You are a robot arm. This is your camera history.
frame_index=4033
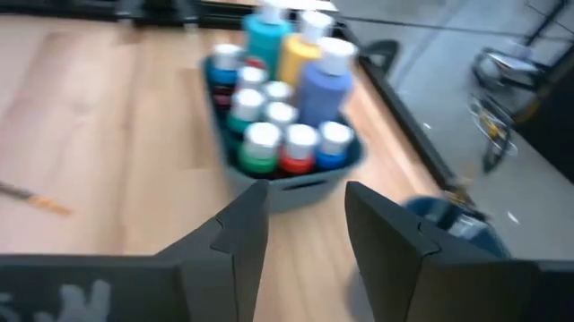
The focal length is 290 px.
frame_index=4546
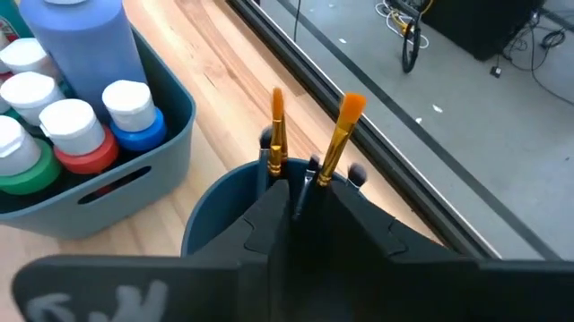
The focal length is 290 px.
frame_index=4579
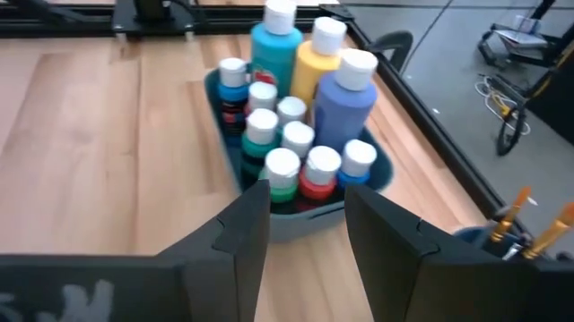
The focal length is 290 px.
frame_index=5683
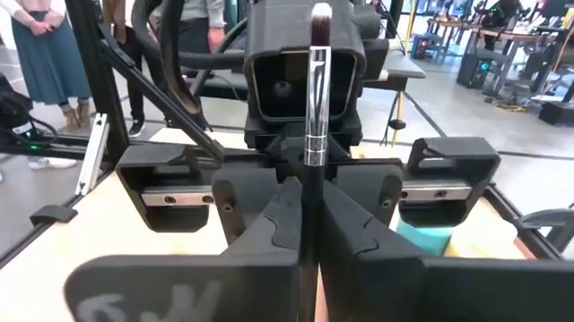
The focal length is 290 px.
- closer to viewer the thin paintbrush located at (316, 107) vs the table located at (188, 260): The table.
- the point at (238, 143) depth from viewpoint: 69.6cm.
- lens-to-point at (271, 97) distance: 14.4cm.
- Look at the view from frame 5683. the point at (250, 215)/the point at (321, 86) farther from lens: The point at (250, 215).
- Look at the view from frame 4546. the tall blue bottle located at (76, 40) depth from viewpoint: 15.6cm.
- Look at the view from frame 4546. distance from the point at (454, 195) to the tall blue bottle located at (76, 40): 149.5cm.
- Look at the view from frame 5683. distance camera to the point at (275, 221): 7.3cm.
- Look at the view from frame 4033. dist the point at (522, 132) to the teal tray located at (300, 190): 243.1cm.
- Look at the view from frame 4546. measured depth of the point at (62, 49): 15.9cm.
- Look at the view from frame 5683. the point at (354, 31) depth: 12.6cm.
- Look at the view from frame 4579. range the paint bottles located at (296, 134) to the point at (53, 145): 28.8cm.
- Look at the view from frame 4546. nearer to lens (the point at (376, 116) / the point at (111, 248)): The point at (111, 248).
